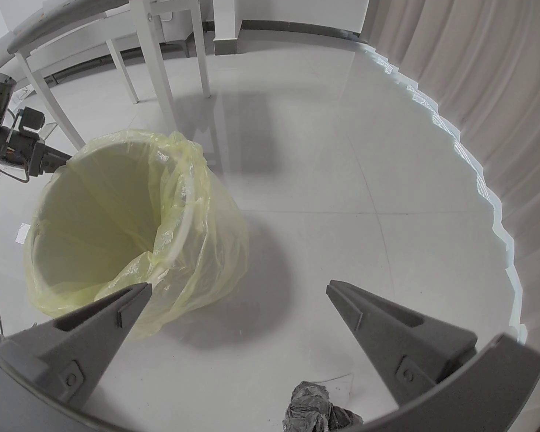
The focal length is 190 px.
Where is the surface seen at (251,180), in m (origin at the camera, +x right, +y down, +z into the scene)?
(-0.046, -0.091, 0.483)

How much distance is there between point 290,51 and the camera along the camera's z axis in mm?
972

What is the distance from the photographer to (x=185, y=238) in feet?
0.512

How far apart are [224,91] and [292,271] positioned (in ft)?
2.341

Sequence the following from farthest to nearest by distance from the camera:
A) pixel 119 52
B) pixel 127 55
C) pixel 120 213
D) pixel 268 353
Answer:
1. pixel 127 55
2. pixel 119 52
3. pixel 268 353
4. pixel 120 213

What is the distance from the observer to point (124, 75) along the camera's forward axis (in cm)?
47.5

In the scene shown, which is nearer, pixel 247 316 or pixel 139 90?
pixel 247 316

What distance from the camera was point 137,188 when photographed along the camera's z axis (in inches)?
9.95

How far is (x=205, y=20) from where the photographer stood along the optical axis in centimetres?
104.8

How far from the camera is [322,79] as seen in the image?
2.631ft

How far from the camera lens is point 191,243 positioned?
16.3 centimetres

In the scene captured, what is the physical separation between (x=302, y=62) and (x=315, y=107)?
0.501 metres

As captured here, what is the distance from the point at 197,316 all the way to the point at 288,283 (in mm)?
190

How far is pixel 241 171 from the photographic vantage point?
49.3cm

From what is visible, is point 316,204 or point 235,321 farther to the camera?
point 316,204

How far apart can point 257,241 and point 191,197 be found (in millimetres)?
255

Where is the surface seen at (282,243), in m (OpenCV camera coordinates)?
(0.027, 0.060, 0.419)

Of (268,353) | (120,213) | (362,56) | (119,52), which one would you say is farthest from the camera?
(362,56)

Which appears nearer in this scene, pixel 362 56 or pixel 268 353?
pixel 268 353

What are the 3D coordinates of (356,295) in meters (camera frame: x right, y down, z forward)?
(0.040, 0.036, 0.083)

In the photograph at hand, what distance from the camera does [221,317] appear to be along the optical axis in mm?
339

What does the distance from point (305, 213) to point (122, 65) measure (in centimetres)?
83.5

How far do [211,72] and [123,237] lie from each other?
88.0 cm
